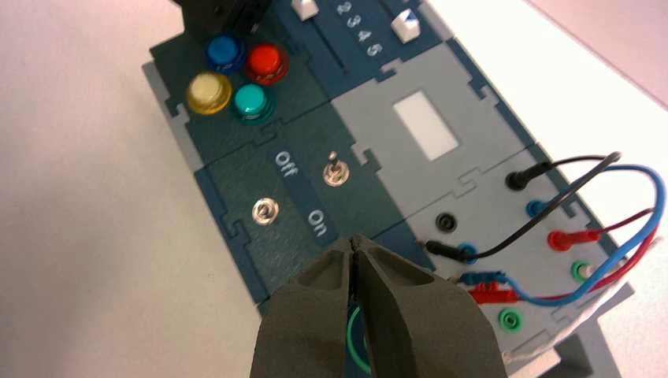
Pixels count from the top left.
Please tell me the depth of pixel (437,30) as seen from the camera. Answer: It's roughly 9.9 inches from the lens.
what is distance of pixel (258,38) to the camera Answer: Maybe 10.0 inches.
Who's closer to the camera, pixel (284,124) or pixel (104,52)? Answer: The closer one is pixel (284,124).
